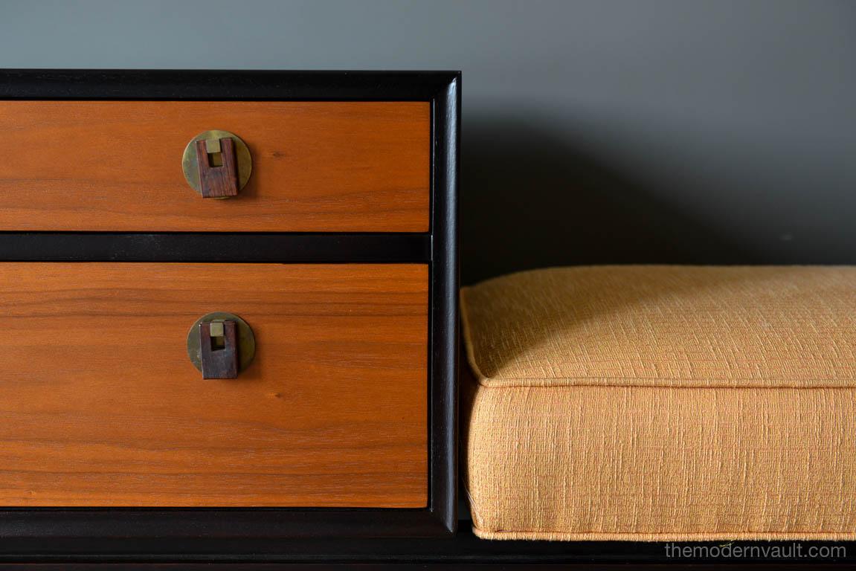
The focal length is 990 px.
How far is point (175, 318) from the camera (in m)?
0.74
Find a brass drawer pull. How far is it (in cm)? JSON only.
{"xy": [216, 164], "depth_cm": 72.6}
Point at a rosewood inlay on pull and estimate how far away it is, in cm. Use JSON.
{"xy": [217, 173], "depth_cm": 72.2}
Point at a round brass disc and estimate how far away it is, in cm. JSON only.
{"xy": [194, 163], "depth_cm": 72.4}
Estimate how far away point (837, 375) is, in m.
0.74
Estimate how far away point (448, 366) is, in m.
0.74
